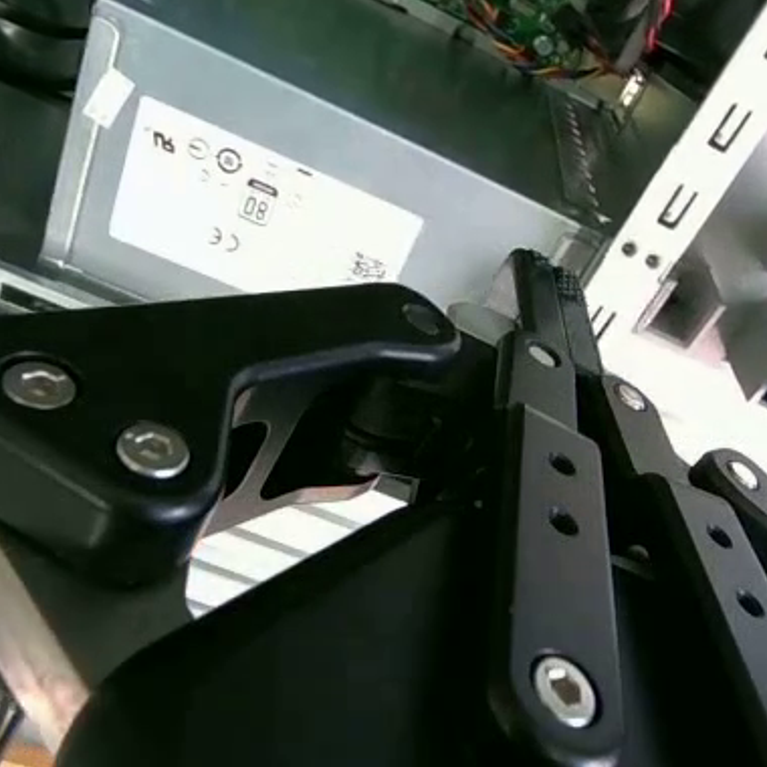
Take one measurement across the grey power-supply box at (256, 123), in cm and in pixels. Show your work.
Real span ~ 15.5 cm
Endpoints: (72, 120), (560, 129)
Span in pixels = sqrt((560 - 72)**2 + (129 - 120)**2) = 488 px
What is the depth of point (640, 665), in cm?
8.0
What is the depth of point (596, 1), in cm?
25.5
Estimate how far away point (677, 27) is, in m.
0.189
